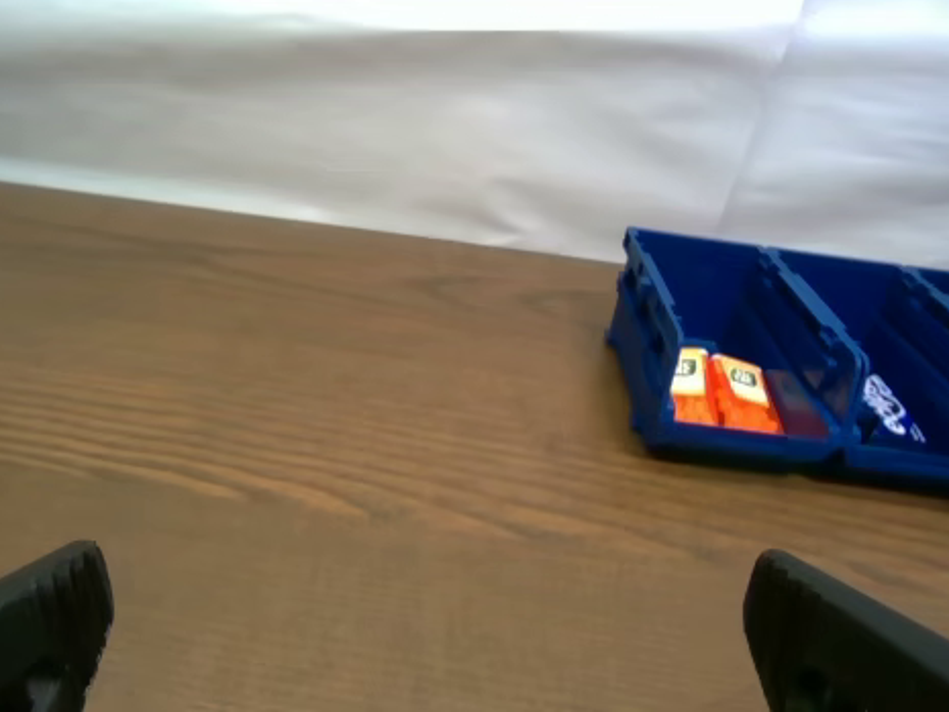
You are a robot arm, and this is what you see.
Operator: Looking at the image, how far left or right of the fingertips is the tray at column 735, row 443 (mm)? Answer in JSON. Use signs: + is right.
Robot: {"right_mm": 164}
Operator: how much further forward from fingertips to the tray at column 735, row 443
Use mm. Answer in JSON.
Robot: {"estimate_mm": 245}
